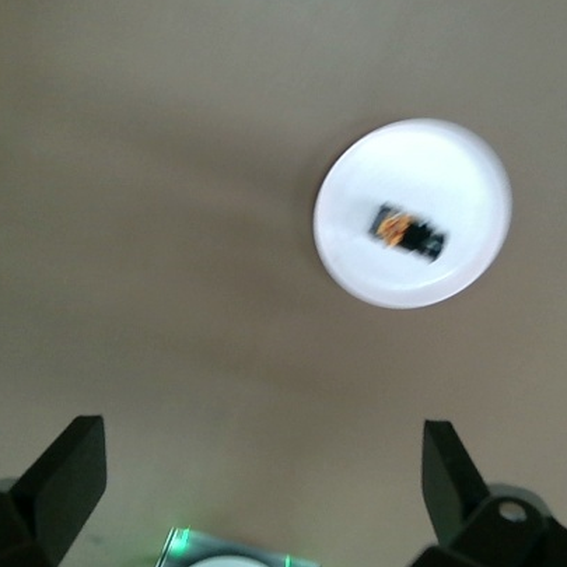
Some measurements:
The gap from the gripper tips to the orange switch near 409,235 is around 388 millimeters.
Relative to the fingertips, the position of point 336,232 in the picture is higher.
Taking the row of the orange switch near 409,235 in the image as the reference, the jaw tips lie below it.
